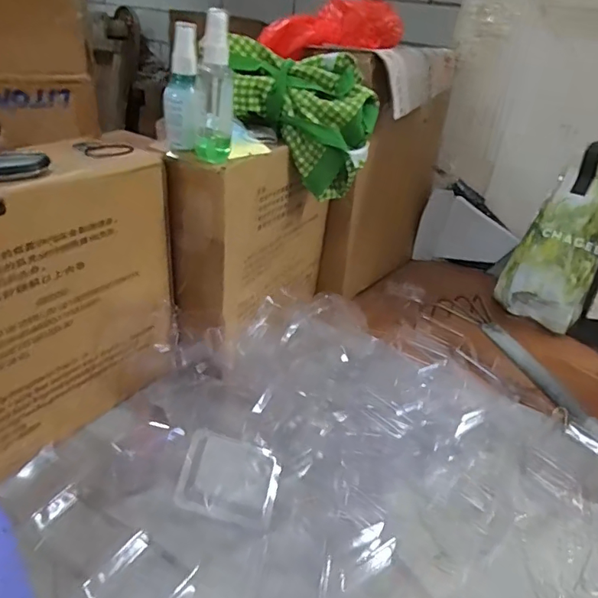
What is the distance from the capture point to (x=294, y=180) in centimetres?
64.0

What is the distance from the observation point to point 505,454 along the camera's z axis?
21.89 inches

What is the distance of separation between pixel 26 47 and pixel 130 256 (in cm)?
90.7

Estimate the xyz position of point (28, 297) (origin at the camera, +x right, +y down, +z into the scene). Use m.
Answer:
(-0.244, -0.002, 0.450)

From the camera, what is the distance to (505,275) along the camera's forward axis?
0.862 metres

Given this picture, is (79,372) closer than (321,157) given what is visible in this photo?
Yes

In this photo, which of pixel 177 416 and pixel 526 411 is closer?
pixel 177 416

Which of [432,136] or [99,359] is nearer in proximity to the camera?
[99,359]

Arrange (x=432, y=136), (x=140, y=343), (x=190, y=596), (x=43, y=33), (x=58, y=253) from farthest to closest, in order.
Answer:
(x=43, y=33)
(x=432, y=136)
(x=140, y=343)
(x=58, y=253)
(x=190, y=596)

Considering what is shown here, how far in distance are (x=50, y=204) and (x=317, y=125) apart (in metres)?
0.315

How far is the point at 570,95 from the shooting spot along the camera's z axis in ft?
2.794

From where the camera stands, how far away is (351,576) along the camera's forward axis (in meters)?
0.429

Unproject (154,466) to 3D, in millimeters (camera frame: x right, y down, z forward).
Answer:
(-144, 168, 500)

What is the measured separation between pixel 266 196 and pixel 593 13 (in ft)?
2.047

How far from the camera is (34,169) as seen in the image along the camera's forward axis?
1.467ft

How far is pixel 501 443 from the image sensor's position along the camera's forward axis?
1.859ft

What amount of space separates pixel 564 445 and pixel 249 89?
55.7 cm

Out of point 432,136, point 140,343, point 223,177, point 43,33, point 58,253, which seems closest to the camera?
point 58,253

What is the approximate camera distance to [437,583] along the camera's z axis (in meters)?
0.432

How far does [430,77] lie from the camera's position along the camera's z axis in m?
0.784

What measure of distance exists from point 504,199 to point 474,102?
193 mm

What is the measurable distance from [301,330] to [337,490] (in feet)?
0.688

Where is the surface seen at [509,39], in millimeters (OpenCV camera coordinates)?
(362, -446, 858)
